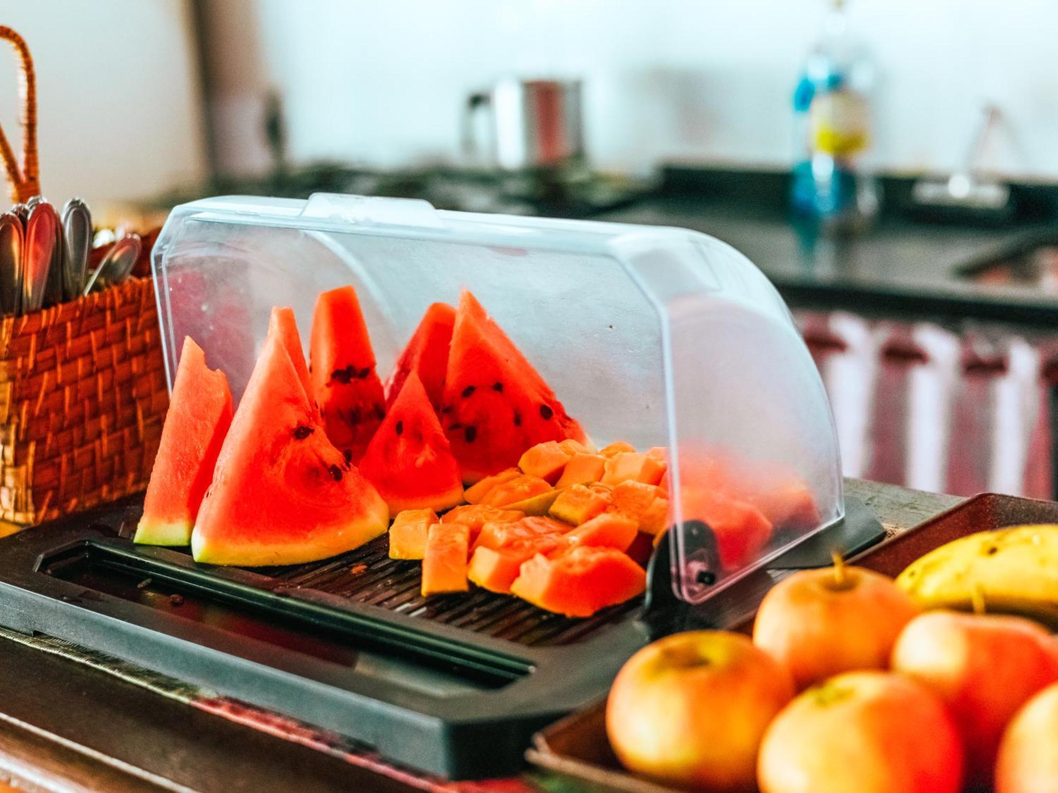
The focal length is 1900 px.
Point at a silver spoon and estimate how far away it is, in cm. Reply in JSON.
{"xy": [38, 254], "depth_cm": 111.4}
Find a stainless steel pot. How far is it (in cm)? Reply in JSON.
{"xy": [529, 122], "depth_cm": 223.0}
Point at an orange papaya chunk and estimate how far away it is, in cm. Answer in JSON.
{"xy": [580, 580], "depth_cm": 94.5}
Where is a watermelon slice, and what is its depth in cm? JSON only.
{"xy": [282, 481], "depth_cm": 105.8}
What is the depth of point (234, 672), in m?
0.910
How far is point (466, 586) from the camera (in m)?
0.970
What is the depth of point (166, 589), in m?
1.022
